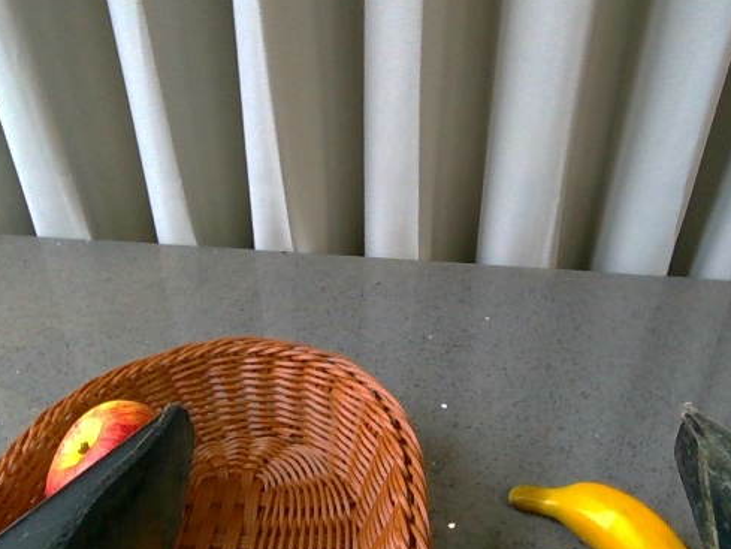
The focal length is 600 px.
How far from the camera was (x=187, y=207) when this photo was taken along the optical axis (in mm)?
667

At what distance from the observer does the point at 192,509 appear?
0.358 m

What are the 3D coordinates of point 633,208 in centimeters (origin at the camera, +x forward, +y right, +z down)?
(62.6, 28.3, -6.9)

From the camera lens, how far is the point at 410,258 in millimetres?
669

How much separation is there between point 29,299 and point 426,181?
1.392ft

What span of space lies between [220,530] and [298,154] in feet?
1.253

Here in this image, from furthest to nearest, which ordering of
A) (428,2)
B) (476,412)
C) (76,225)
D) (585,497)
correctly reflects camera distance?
(76,225), (428,2), (476,412), (585,497)

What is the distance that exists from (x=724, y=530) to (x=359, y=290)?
540 millimetres

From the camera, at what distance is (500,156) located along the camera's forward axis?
2.013 ft

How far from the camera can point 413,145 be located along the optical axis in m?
0.589

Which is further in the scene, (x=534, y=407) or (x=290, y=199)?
(x=290, y=199)

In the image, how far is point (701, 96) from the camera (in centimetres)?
54.6

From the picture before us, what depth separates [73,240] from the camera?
0.728 meters

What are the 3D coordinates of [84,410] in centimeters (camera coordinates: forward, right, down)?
(37.7, -17.9, 8.7)

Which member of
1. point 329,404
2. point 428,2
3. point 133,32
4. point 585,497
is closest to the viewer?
point 585,497

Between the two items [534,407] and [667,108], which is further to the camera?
[667,108]

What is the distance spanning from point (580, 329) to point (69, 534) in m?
0.545

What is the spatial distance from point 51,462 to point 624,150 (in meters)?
0.574

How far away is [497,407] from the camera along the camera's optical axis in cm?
46.2

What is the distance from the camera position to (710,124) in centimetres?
57.0

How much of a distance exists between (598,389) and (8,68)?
2.070 ft

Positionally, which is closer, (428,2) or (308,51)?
(428,2)

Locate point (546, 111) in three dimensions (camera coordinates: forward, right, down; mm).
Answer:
(572, 173, -155)
